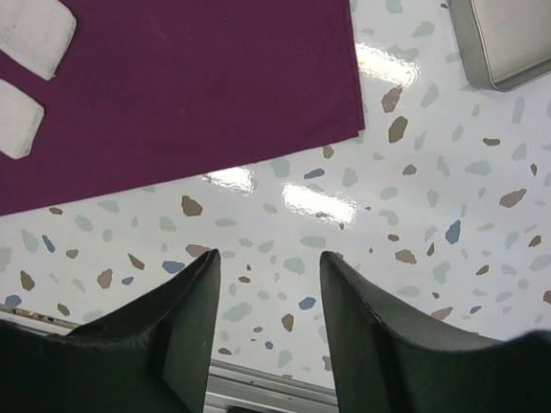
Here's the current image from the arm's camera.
Prompt: i need the depth for the surface at <354, 312>
Response: 3.6 in

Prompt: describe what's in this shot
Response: A black two-fingered gripper is over a white speckled surface with a purple cloth, two folded white cloth-like pieces and part of a metal tray in view.

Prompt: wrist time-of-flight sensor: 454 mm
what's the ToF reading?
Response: The time-of-flight sensor reads 454 mm.

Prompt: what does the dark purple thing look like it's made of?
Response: Fabric, probably woven cloth.

Prompt: How far back from the lens is the grey metal tray located at <510, 27>?
Response: 10.3 in

Prompt: Estimate depth: the surface at <181, 61>.
Response: 10.2 in

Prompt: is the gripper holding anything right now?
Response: No, there's nothing between the fingers.

Prompt: Would you say the surface at <126, 64> is behind the surface at <172, 239>, depth-wise, from the camera's view?
Response: no

